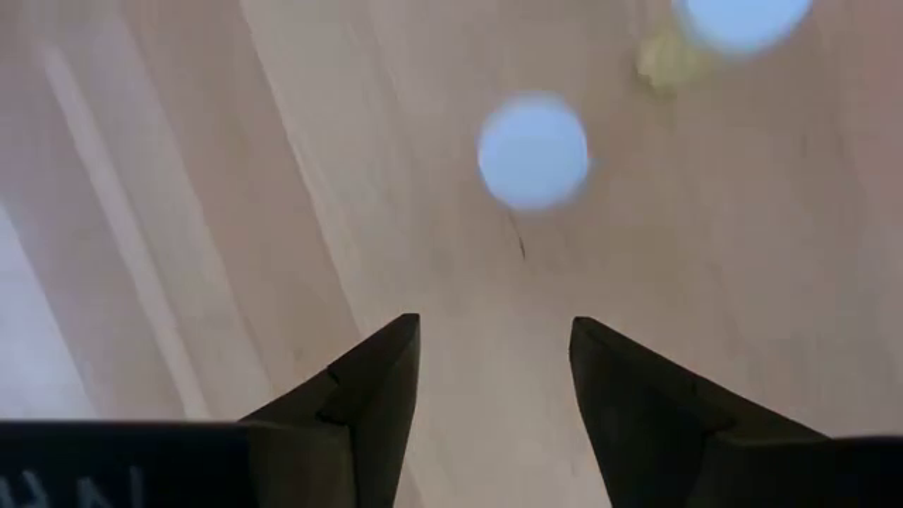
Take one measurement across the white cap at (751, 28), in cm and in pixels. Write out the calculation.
Physical size ~ 2.3 cm
Edge pixels: (685, 28), (795, 28)
Size in the image = 795 - 685 = 110 px
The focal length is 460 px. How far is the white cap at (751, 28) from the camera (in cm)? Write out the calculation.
Depth = focal length * physical size / size in the image = 460 * 2.3 / 110 = 9.6 cm
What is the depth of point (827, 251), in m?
0.161
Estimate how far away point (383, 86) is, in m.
0.175
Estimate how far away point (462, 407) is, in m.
0.189
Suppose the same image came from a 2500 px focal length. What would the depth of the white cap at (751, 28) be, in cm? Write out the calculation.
Depth = focal length * physical size / size in the image = 2500 * 2.3 / 110 = 52.3 cm
